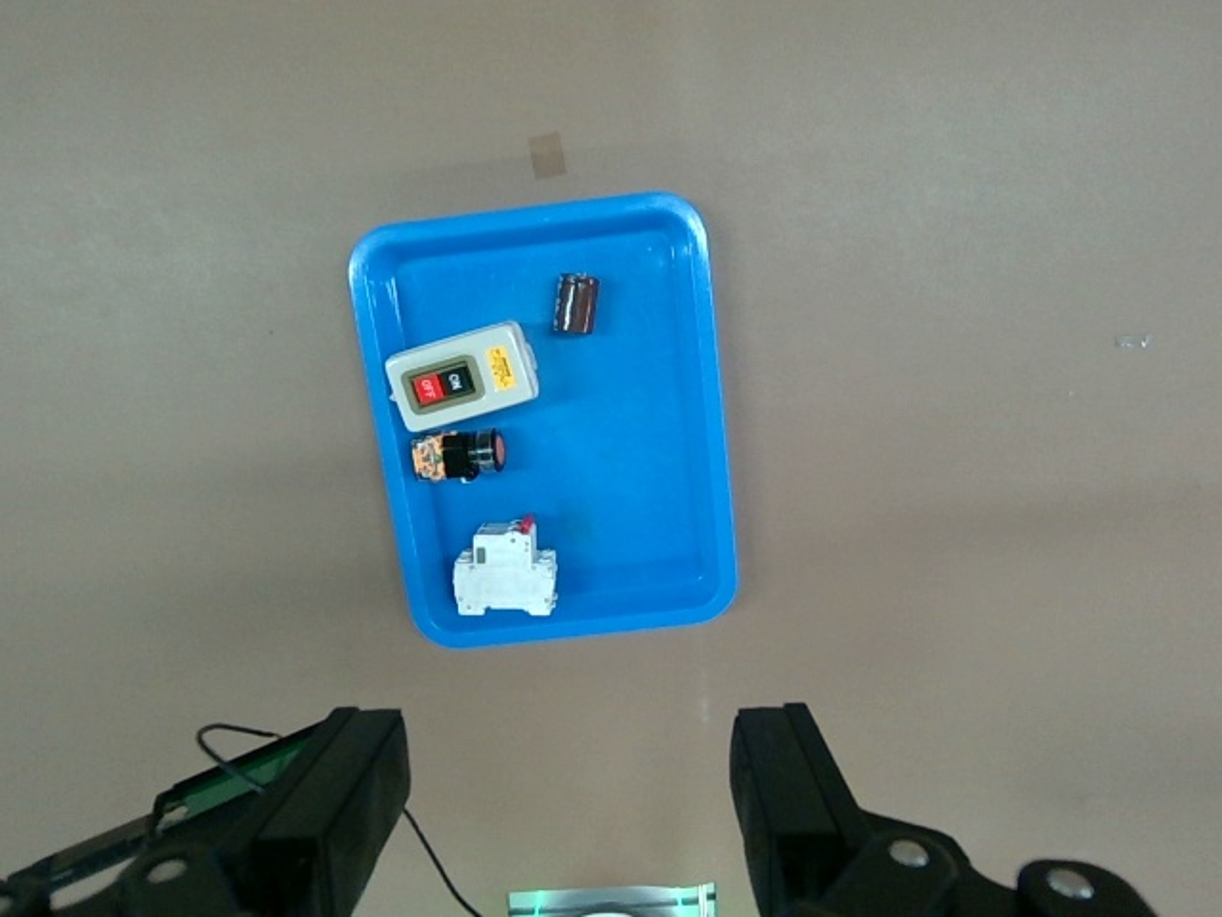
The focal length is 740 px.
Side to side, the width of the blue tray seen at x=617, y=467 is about 26 centimetres.
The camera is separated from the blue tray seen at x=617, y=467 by 60 centimetres.
